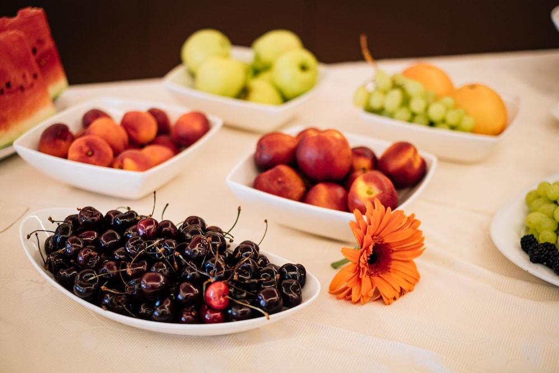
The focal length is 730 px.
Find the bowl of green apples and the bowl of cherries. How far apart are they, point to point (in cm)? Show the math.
Bowl of green apples: pixel (247, 78), depth ≈ 115.6 cm
Bowl of cherries: pixel (162, 271), depth ≈ 71.4 cm
Gap in the image plane ≈ 26.3 cm
Depth gap = 115.6 − 71.4 = 44.2 cm
Distance = √(gap in the image plane² + depth gap²) = √(26.3² + 44.2²) = 51.4 cm
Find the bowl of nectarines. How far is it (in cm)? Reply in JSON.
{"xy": [327, 177], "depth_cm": 89.1}
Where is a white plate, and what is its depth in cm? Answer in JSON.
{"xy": [145, 324], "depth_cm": 70.7}
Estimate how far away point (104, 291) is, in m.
0.72
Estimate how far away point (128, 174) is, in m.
0.88
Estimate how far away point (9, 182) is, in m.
0.96
